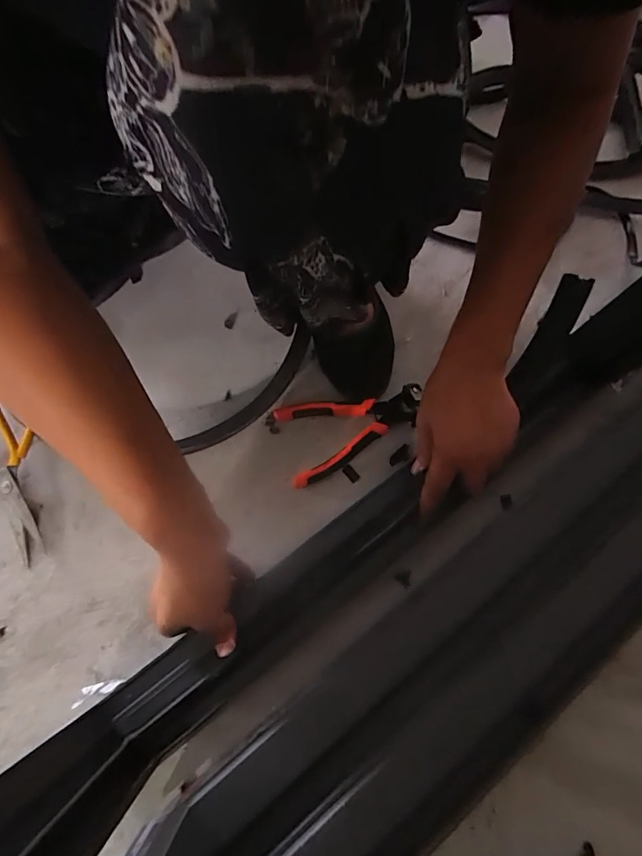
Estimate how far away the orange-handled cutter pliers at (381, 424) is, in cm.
48.9
